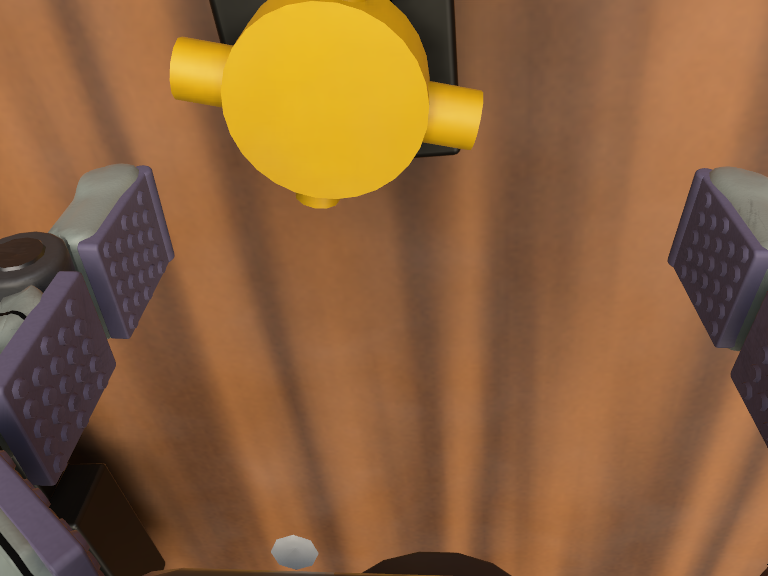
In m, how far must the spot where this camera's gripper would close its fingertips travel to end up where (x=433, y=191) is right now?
0.07

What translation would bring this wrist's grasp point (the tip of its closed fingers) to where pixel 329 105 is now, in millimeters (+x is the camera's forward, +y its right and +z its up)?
(-11, -18, 19)

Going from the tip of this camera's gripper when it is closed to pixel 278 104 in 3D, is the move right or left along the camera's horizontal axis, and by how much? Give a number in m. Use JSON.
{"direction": "left", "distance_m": 0.027}

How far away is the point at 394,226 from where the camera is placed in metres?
0.21

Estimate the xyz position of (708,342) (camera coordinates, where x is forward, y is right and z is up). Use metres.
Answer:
(0.235, 0.114, -0.019)

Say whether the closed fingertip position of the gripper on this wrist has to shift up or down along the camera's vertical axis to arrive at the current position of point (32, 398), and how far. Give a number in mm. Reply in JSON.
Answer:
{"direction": "down", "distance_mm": 31}

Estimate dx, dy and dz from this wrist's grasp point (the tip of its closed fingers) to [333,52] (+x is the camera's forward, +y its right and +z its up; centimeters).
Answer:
(-1.7, -1.6, 2.7)

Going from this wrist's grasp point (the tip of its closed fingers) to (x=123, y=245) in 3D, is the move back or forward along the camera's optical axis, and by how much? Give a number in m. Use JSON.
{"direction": "back", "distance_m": 0.018}

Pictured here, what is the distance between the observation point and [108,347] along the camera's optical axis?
118 mm

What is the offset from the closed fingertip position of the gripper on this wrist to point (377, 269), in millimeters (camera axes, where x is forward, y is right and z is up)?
(83, -9, -10)

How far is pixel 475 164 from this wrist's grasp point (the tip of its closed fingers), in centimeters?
6.3

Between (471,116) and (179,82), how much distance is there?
0.185 feet

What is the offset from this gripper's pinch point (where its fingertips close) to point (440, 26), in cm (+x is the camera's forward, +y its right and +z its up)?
(0.3, 0.5, 4.0)

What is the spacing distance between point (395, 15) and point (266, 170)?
0.130 feet

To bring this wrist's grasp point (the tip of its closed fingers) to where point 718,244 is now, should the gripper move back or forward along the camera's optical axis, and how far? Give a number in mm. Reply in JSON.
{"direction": "back", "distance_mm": 19}

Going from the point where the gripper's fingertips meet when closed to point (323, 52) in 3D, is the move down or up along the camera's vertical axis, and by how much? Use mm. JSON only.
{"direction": "up", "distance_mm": 27}

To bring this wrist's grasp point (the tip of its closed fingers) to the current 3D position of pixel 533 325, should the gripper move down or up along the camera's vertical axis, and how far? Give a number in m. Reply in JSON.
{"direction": "down", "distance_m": 0.029}

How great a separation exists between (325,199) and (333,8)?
41 mm

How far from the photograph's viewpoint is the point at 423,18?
14.1 cm

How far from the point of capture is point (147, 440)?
28.8 cm
